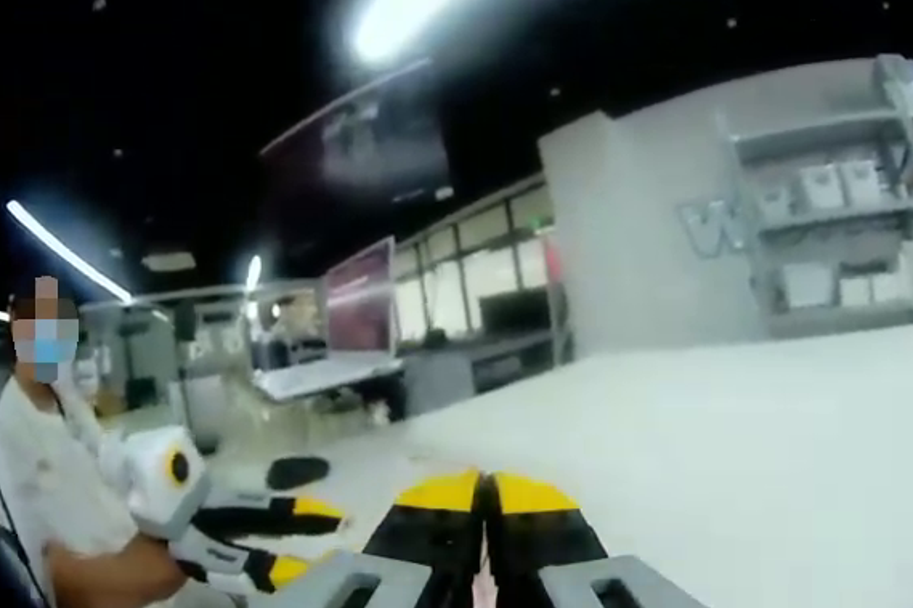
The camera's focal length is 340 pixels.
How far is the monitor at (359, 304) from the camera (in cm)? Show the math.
Real size ≈ 22.6 cm
Edge pixels: (359, 252), (359, 352)
Size in pixels = 352 − 252 = 100 px
Depth = focal length × real size ÷ size in pixels = 340 × 22.6 ÷ 100 = 76.8 cm
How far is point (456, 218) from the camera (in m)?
4.60
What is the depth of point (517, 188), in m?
3.84
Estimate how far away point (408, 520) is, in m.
0.07
